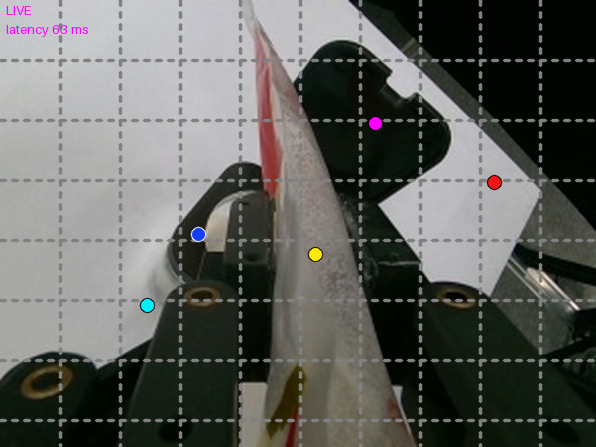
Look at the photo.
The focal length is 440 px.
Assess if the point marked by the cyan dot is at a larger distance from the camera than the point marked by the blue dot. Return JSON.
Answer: {"value": true}
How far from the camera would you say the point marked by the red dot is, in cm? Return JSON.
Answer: {"value_cm": 43.4}
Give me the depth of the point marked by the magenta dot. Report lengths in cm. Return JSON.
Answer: {"value_cm": 19.9}
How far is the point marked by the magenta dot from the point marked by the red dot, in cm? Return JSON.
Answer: {"value_cm": 27.9}
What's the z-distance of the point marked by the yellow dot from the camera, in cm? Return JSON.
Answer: {"value_cm": 8.6}
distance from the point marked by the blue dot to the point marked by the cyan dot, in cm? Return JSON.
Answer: {"value_cm": 8.6}
